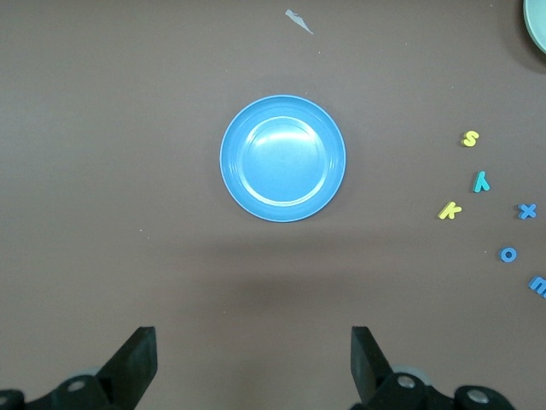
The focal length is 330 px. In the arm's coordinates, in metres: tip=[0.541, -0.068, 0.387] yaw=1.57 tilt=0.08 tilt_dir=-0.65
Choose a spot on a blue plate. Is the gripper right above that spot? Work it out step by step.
Blue plate: pixel (283, 147)
Spot straight below the gripper: (281, 211)
Gap right in the picture ≈ 0.005 m
Gap up in the picture ≈ 0.102 m
Picture right, in the arm's axes = (cos(yaw), sin(yaw)) = (cos(1.57), sin(1.57)) = (0.001, 1.000)
Picture up, in the arm's axes = (-sin(yaw), cos(yaw)) = (-1.000, 0.001)
Move = gap right · picture right + gap up · picture up = 0.005 · (0.001, 1.000) + 0.102 · (-1.000, 0.001) = (-0.102, 0.005) m
New position = tip + move = (0.541, -0.068) + (-0.102, 0.005) = (0.439, -0.063) m
Length of the move = √((-0.102)² + 0.005²) = 0.102 m
Lined up (within 0.02 m)? 0.102 ≥ 0.02, so no
